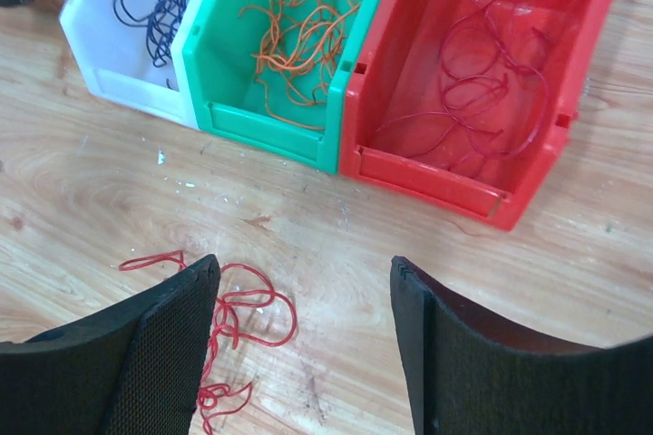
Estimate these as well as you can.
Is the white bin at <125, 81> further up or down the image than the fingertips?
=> up
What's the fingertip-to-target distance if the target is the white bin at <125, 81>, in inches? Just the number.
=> 10.5
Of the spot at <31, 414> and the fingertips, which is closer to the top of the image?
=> the fingertips
